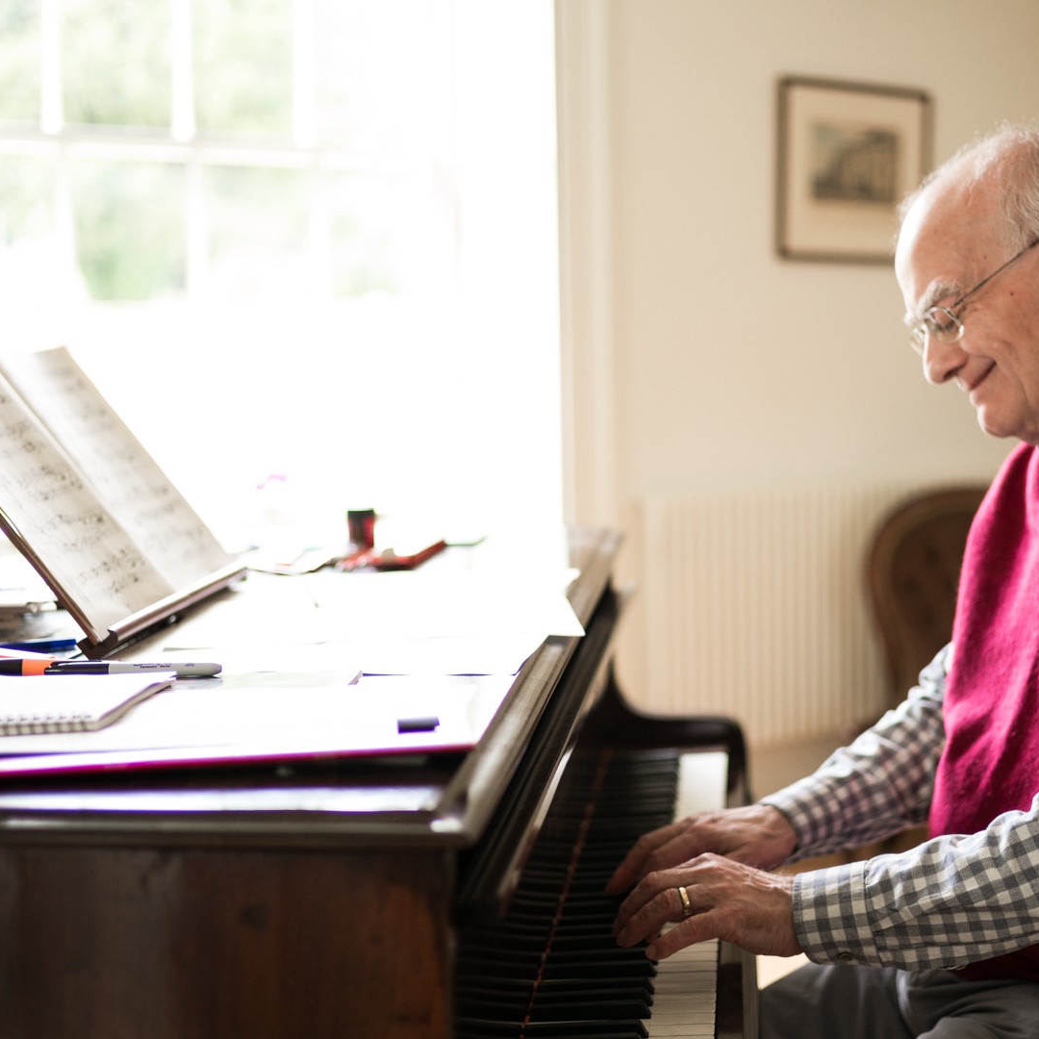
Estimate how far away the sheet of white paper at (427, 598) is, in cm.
136.9
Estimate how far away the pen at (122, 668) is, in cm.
108.6
